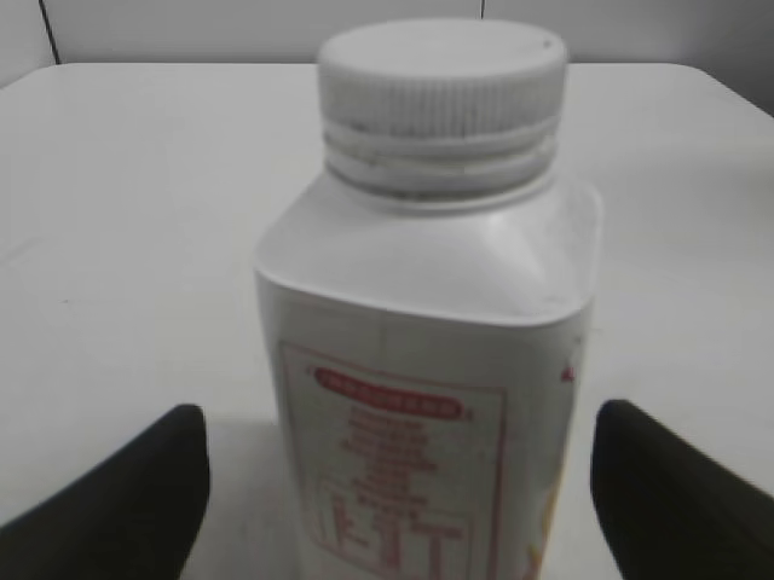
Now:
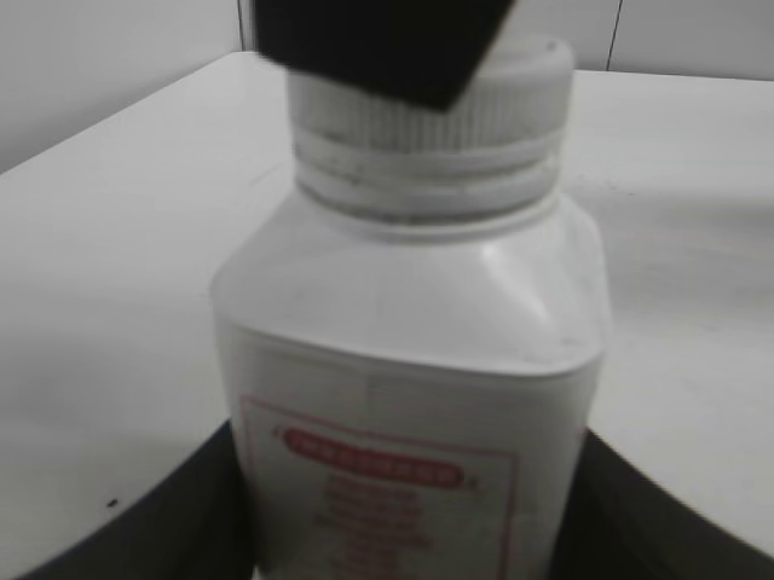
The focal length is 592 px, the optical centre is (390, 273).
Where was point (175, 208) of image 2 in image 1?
out of view
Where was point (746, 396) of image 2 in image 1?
hidden
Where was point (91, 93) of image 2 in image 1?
out of view
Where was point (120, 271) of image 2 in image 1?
out of view
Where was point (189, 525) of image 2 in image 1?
on the gripper
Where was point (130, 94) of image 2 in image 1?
out of view
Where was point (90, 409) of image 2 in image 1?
out of view
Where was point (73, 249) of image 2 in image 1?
out of view
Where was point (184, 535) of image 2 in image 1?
on the gripper
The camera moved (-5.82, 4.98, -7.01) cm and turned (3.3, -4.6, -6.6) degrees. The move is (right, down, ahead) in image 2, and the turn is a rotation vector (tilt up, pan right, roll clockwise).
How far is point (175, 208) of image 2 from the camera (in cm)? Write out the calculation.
Match in image 1: out of view, so can't triangulate
Depth: about 33.3 cm
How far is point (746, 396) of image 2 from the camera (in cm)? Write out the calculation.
Match in image 1: hidden, so can't triangulate
Depth: about 22.2 cm
